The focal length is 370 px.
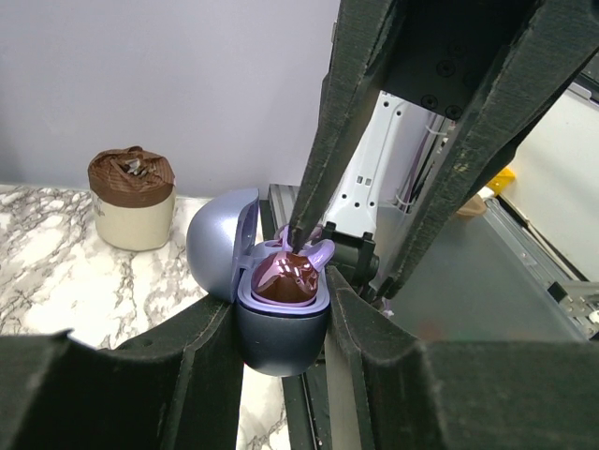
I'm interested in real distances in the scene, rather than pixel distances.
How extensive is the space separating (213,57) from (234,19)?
6.7cm

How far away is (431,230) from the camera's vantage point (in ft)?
0.306

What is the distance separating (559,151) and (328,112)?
269.7cm

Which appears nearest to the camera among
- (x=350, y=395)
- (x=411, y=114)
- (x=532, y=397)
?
(x=532, y=397)

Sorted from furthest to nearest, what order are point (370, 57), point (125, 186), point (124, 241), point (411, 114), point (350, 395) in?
point (411, 114) > point (124, 241) > point (125, 186) > point (370, 57) > point (350, 395)

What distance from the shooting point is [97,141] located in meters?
0.642

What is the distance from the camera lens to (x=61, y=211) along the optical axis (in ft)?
1.920

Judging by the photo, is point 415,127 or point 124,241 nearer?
point 124,241

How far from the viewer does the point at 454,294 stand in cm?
63.0

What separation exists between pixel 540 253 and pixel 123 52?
888mm

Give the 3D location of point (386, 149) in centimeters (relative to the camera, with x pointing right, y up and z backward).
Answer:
(9.8, 9.3, -42.9)

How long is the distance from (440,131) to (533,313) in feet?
1.213

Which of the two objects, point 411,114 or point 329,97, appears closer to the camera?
point 329,97

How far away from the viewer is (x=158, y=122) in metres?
0.641

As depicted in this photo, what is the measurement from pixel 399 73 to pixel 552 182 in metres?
2.643

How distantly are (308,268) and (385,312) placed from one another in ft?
1.548

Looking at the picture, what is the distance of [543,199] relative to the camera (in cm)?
234.2

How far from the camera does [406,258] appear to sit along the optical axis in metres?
0.096

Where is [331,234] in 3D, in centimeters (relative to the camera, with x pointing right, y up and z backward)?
(3.6, -0.6, -44.5)

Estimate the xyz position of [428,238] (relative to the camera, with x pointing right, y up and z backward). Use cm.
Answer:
(3.2, -0.2, -9.4)

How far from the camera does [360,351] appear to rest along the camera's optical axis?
0.068 m

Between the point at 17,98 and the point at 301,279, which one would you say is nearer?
the point at 301,279

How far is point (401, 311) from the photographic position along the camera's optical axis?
574 mm
